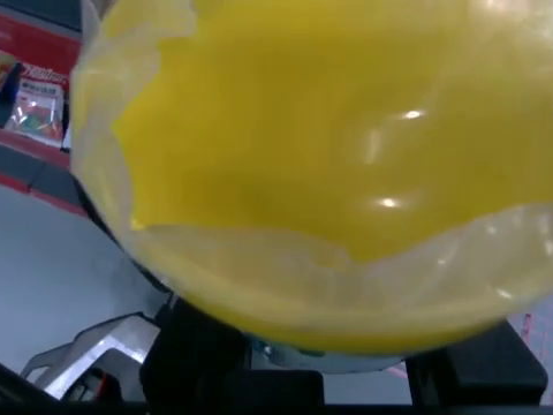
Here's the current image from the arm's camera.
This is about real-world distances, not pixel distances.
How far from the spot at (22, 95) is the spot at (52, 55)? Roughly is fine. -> 0.55 meters.
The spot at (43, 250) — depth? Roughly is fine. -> 1.17 meters.
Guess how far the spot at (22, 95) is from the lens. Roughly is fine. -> 0.78 meters.
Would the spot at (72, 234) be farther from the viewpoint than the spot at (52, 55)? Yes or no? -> Yes.
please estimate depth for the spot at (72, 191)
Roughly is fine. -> 1.18 meters.
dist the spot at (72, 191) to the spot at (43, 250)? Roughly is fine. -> 0.20 meters.
